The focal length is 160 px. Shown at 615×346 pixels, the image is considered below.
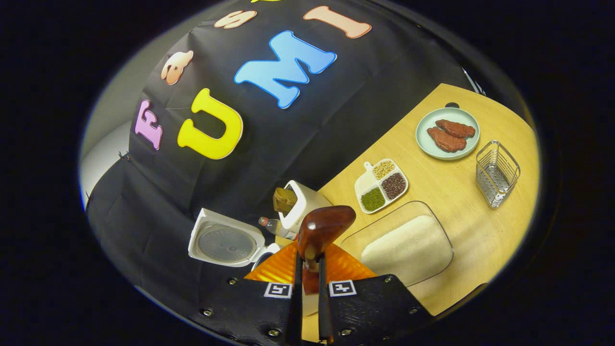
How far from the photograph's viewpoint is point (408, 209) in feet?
1.047

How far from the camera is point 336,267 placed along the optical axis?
9.0 cm

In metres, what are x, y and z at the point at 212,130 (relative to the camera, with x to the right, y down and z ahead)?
(-0.414, -0.226, 0.540)

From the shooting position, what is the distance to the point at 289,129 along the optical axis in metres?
0.592

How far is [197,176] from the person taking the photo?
63.8 cm

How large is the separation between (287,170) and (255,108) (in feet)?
1.114

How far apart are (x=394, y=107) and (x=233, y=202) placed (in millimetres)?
946

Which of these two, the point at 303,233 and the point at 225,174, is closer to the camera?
the point at 303,233

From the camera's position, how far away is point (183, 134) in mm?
519

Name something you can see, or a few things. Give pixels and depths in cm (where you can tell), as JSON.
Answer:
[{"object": "wire basket", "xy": [497, 173]}, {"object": "small plastic bottle", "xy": [270, 225], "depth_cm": 45.8}, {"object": "round pale-green plate", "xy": [425, 142], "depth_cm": 33.9}, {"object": "wooden tabletop", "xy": [447, 190]}]

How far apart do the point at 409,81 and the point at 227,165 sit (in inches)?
36.59

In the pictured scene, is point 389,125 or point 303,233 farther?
point 389,125

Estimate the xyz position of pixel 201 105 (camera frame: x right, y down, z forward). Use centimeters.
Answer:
(-46.2, -34.6, 46.8)

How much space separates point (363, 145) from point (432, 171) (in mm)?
374

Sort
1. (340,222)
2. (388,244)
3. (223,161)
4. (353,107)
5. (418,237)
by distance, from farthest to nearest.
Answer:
(223,161) > (353,107) > (388,244) > (418,237) > (340,222)

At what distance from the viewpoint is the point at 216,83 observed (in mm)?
431

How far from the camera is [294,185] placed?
21.27 inches

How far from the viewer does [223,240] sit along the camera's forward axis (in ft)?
1.234
